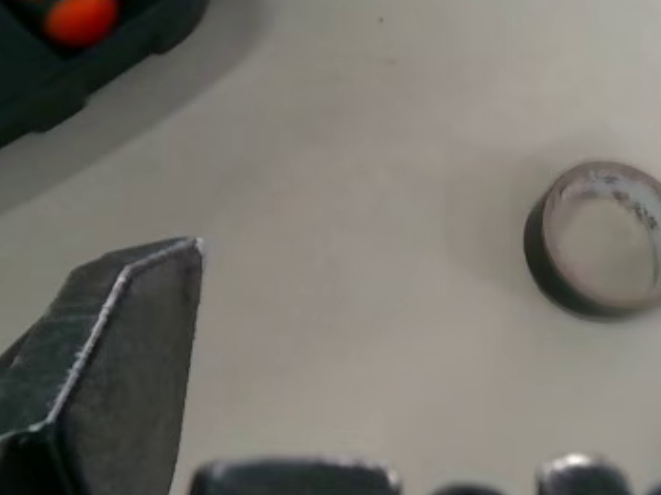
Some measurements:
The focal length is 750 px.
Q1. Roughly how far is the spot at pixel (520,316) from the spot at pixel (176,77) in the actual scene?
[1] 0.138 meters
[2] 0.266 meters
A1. 1

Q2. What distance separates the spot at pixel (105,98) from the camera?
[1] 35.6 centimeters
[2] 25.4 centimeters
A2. 2

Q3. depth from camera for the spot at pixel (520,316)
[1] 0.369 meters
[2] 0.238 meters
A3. 2

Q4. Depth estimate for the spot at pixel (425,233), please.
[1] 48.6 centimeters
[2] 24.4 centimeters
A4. 2

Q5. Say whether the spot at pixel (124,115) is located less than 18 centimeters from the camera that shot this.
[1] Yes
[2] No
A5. 2

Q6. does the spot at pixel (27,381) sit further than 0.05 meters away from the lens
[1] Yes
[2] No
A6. 1

